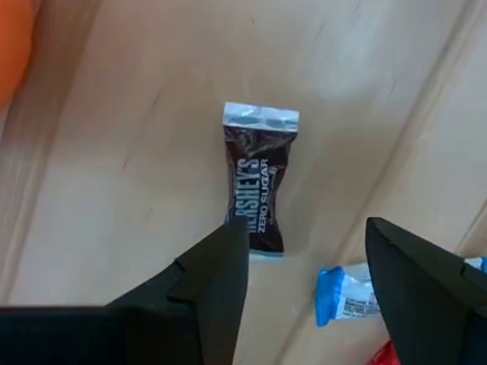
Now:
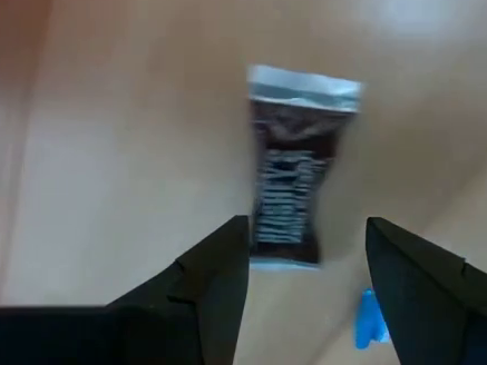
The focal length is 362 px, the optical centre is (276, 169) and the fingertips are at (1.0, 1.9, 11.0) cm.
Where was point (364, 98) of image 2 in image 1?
[303, 124]
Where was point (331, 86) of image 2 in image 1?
[280, 114]
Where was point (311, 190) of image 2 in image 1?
[270, 189]
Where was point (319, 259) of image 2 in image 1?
[283, 249]
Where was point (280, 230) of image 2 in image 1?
[250, 222]
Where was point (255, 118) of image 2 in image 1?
[228, 138]
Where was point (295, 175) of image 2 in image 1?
[258, 177]
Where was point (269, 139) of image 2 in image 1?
[238, 153]
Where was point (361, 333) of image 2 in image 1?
[320, 311]
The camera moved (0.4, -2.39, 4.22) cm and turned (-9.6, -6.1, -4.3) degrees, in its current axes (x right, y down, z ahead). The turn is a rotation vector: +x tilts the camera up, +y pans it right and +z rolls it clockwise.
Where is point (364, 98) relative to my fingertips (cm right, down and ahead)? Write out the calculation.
In image 1: (303, 124)
Lens distortion: small
With the camera's turn undone = (303, 124) rotated by (9.6, 6.1, 4.3) degrees = (350, 63)
Parallax in y = 63 - 98 = -35 px
Pixels from centre = 63 - 169 = -106 px
Depth = (focal length * move down - pixels from centre * move ahead) / parallax = (362 * (-2.39) - (-106) * 4.22) / (-35) = (-865.18 - (-447.32)) / (-35) = -417.86 / (-35) = 11.9 cm
Right of the camera = (x - centre x) * depth / focal length = (364 - 276) * 11.9 / 362 = 2.9 cm
Down from the camera = (y - centre y) * depth / focal length = (98 - 169) * 11.9 / 362 = -2.3 cm
From the fingertips = (right, down, depth) - fingertips = (2.9, -2.3, 11.9) - (1.0, 1.9, 11.0) = (1.9, -4.2, 0.9) cm
Would the fingertips close on that exact spot? no
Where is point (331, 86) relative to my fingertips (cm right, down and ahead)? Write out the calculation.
In image 1: (280, 114)
Lens distortion: small
With the camera's turn undone = (280, 114) rotated by (9.6, 6.1, 4.3) degrees = (326, 51)
Parallax in y = 51 - 86 = -35 px
Pixels from centre = 51 - 169 = -118 px
Depth = (focal length * move down - pixels from centre * move ahead) / parallax = (362 * (-2.39) - (-118) * 4.22) / (-35) = (-865.18 - (-497.96)) / (-35) = -367.22 / (-35) = 10.5 cm
Right of the camera = (x - centre x) * depth / focal length = (331 - 276) * 10.5 / 362 = 1.6 cm
Down from the camera = (y - centre y) * depth / focal length = (86 - 169) * 10.5 / 362 = -2.4 cm
From the fingertips = (right, down, depth) - fingertips = (1.6, -2.4, 10.5) - (1.0, 1.9, 11.0) = (0.6, -4.3, -0.5) cm
Would the fingertips close on that exact spot? no
